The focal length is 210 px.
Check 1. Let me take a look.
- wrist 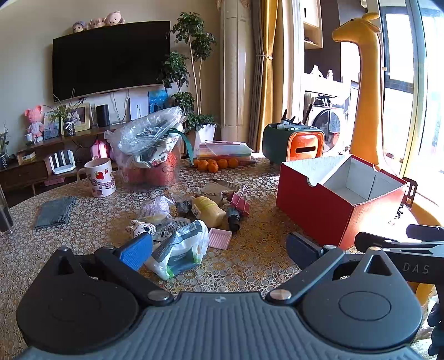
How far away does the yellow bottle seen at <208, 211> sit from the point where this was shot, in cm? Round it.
I'd estimate 40 centimeters.
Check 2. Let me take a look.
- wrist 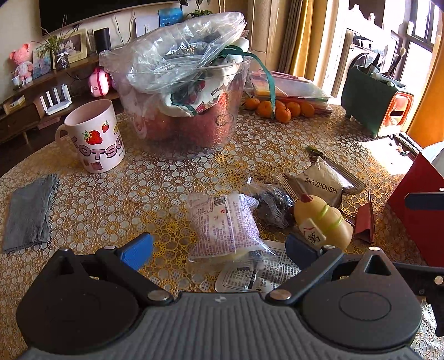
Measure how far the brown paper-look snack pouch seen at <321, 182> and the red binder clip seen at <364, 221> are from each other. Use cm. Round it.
Straight line: 8 centimeters.
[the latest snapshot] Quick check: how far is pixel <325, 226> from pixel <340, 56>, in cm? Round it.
approx 182 centimeters
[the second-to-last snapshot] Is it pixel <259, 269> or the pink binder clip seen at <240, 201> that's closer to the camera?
Pretty sure it's pixel <259, 269>.
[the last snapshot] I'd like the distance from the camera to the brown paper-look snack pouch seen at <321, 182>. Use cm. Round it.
Roughly 24 centimeters.
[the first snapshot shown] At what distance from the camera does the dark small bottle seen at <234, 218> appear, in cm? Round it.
42 centimeters or so.
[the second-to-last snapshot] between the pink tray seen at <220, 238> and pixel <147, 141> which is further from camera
Pixel <147, 141> is farther.
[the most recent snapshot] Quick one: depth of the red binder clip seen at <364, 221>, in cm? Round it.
Approximately 22 centimeters.
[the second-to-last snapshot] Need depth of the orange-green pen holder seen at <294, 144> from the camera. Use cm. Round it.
Estimated at 63 centimeters.
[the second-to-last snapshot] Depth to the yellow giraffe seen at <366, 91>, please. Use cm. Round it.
About 67 centimeters from the camera.
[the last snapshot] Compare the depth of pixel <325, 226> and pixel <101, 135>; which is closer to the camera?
The closer one is pixel <325, 226>.
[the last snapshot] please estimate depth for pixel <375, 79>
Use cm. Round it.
Roughly 33 centimeters from the viewpoint.
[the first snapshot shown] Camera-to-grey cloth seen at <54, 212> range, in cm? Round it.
The grey cloth seen at <54, 212> sits about 43 centimeters away.
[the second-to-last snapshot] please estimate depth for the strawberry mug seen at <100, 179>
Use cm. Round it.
That's 51 centimeters.
